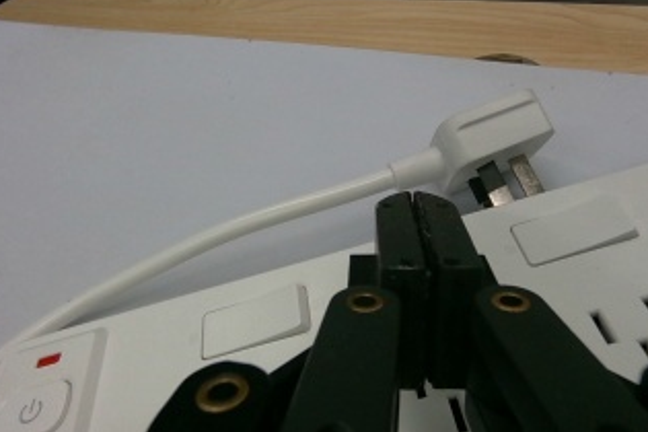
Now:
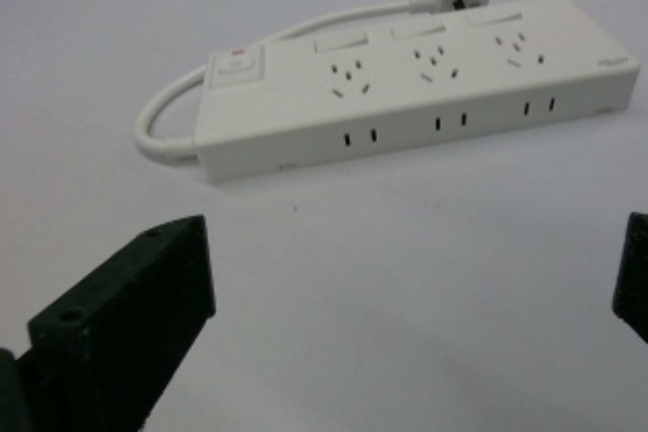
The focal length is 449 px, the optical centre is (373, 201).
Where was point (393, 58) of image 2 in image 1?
hidden
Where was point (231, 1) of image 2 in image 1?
[117, 131]
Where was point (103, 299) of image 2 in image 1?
on the gripper
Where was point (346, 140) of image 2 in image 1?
out of view
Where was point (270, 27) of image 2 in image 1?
[166, 195]
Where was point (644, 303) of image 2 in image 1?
on the gripper
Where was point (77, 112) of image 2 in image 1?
out of view
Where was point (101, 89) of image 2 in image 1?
out of view
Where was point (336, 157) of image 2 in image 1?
out of view
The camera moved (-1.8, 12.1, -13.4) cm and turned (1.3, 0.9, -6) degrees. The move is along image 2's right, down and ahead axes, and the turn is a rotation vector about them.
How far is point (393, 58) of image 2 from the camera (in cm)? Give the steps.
Same point in image 1: hidden, so can't triangulate
Estimated depth ≈ 23.4 cm
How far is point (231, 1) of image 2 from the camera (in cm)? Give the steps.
Same point in image 1: (117, 131)
Lens distortion: small
Without the rotation = (117, 131) rotated by (-1.3, -0.9, 6) degrees = (117, 114)
Shift in x = 117 − 231 = -114 px
Pixels from centre = 117 − 373 = -256 px
Depth = (focal length × move right − pixels from centre × move ahead) / shift = (449 × (-1.8) − (-256) × (-13.4)) / (-114) = (-808.2 − 3430.4) / (-114) = -4238.6 / (-114) = 37.2 cm
